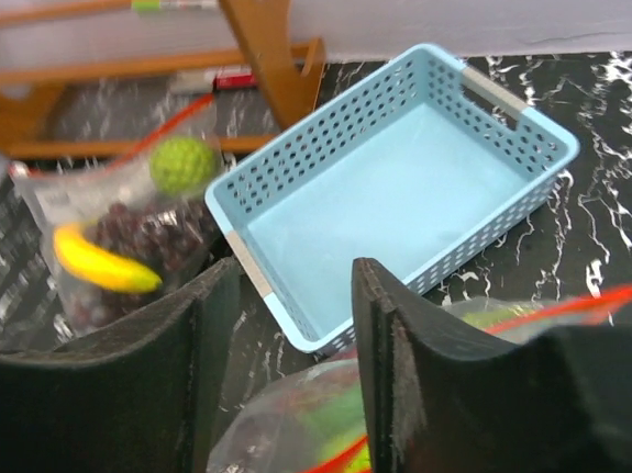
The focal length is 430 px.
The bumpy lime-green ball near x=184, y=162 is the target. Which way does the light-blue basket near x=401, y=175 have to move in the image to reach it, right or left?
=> left
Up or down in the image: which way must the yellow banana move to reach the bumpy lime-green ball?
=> up
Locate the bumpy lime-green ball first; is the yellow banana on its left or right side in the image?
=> left
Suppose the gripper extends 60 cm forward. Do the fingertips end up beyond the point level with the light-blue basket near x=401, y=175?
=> yes
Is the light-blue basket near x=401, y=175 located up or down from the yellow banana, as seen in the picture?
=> up
